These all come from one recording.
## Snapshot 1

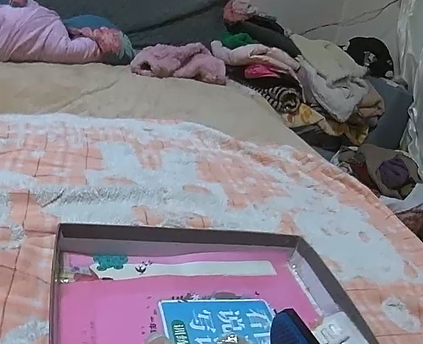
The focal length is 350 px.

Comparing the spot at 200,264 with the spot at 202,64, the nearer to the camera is the spot at 200,264.
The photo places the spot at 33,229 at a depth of 13.8 inches.
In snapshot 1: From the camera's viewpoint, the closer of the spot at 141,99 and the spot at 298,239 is the spot at 298,239.
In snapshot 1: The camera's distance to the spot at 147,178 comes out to 21.8 inches.
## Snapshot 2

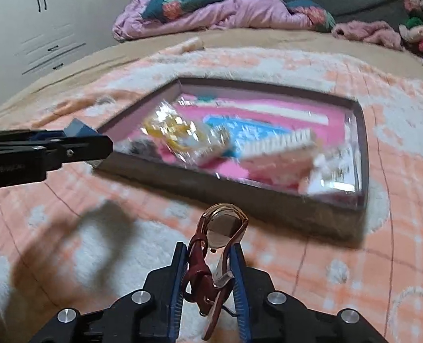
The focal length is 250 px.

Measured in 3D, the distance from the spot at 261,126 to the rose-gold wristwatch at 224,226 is 8.1 inches.
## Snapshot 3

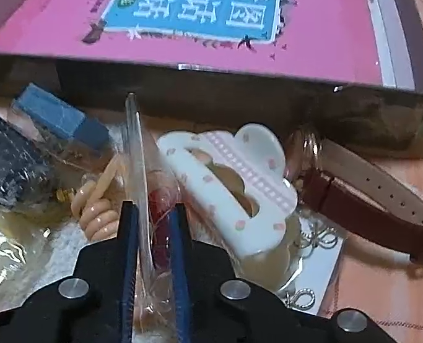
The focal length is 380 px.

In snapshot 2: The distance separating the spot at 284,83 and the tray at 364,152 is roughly 11.3 inches.
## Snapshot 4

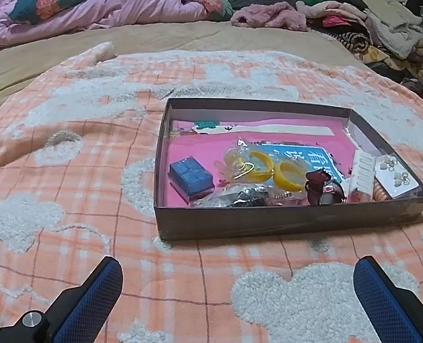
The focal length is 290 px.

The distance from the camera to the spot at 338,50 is 43.1 inches.
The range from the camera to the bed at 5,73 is 28.8 inches.
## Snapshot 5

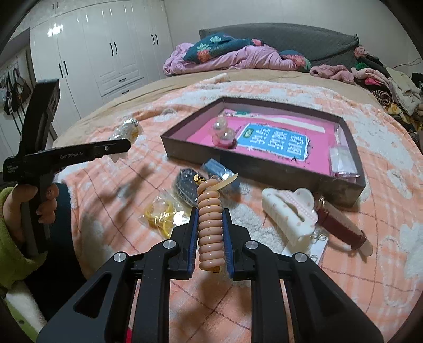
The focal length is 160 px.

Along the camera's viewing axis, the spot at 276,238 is 5.9 inches out.
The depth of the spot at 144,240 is 6.6 inches.
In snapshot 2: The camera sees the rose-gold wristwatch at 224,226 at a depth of 5.3 inches.
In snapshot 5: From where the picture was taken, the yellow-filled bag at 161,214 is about 7.3 inches away.
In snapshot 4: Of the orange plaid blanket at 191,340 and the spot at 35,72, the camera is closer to the orange plaid blanket at 191,340.
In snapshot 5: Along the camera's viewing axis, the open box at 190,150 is 9.2 inches out.
